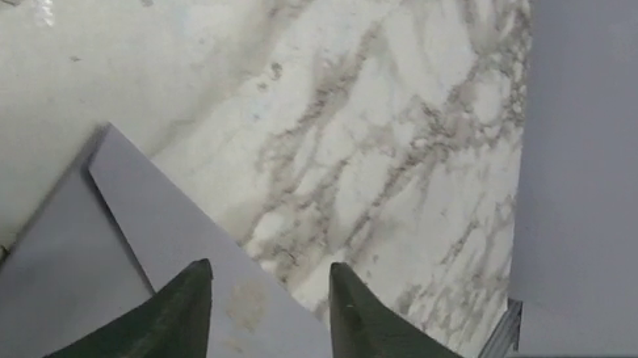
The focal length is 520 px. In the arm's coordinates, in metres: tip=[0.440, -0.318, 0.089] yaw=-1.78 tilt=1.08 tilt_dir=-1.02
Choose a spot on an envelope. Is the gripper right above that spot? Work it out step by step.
Envelope: at (114, 231)
Spot straight below the gripper: (132, 237)
Offset right in the image ≈ -0.006 m
Offset up in the image ≈ 0.004 m
Image right, in the arm's axes = (cos(yaw), sin(yaw)) = (cos(-1.78), sin(-1.78)) = (-0.208, -0.978)
Image up, in the arm's axes = (-sin(yaw), cos(yaw)) = (0.978, -0.208)
Move = offset right · image right + offset up · image up = -0.006 · (-0.208, -0.978) + 0.004 · (0.978, -0.208) = (0.005, 0.005) m
Target = tip + move = (0.440, -0.318) + (0.005, 0.005) = (0.445, -0.313) m
Distance to move = √(0.005² + 0.005²) = 0.007 m
Lined up (within 0.02 m)? 0.007 < 0.02, so yes
